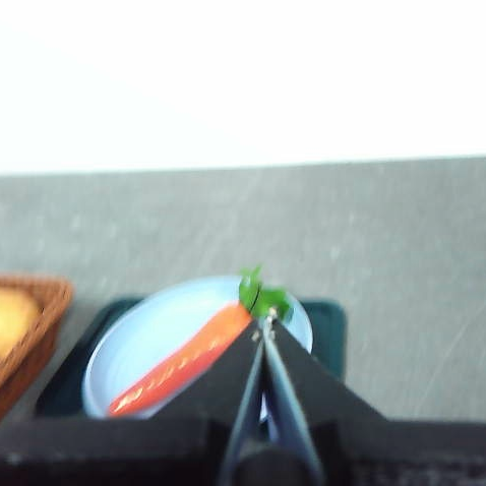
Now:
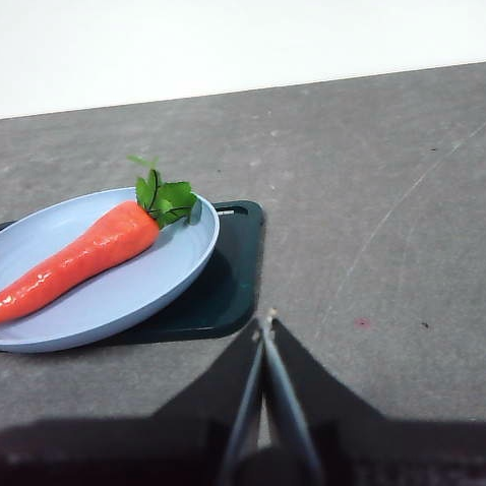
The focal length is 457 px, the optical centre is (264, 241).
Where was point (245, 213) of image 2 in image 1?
[329, 315]
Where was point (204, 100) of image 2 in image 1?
[285, 169]
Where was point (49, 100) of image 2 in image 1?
[146, 158]
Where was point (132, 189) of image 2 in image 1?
[231, 281]
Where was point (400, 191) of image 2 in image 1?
[472, 306]
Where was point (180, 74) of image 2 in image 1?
[264, 144]
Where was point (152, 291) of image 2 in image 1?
hidden
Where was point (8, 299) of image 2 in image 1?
[139, 392]
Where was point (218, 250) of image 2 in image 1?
hidden
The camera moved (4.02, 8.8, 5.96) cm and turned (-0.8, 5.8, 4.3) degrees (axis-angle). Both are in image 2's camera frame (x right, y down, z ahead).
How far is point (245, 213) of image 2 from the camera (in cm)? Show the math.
Match in image 1: (329, 315)
Lens distortion: small
With the camera's turn undone = (329, 315) rotated by (0.8, -5.8, -4.3) degrees = (287, 304)
Shift in y = 304 - 213 = 91 px
Pixels from centre = 304 - 241 = 63 px
Depth = (focal length * move down - pixels from centre * move ahead) / shift = (457 * 8.8 - 63 * 5.96) / 91 = (4021.6 - 375.48) / 91 = 3646.12 / 91 = 40.1 cm
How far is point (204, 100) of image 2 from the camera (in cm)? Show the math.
Match in image 1: (285, 169)
Lens distortion: small
With the camera's turn undone = (285, 169) rotated by (0.8, -5.8, -4.3) degrees = (233, 163)
Shift in y = 163 - 100 = 63 px
Pixels from centre = 163 - 241 = -78 px
Depth = (focal length * move down - pixels from centre * move ahead) / shift = (457 * 8.8 - (-78) * 5.96) / 63 = (4021.6 - (-464.88)) / 63 = 4486.48 / 63 = 71.2 cm
